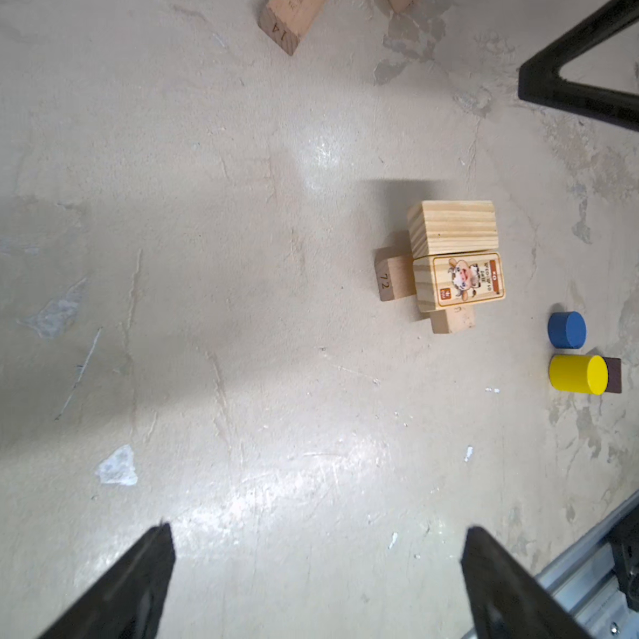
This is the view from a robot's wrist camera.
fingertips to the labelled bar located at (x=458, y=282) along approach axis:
13.3 cm
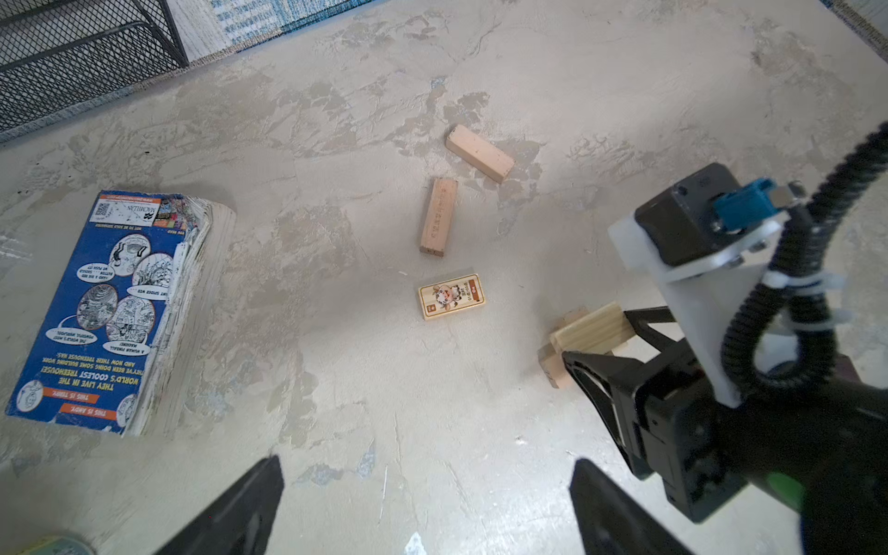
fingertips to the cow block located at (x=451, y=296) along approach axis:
18.7 cm
